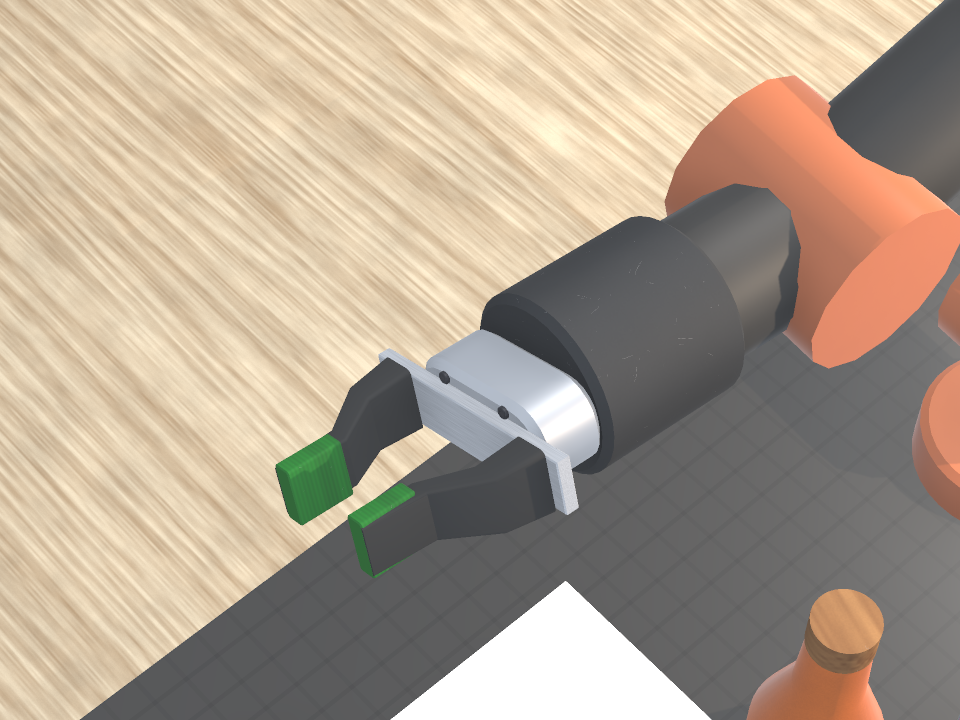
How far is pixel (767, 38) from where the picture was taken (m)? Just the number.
2.34
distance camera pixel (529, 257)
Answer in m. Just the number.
2.16
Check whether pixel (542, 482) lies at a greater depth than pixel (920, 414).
no
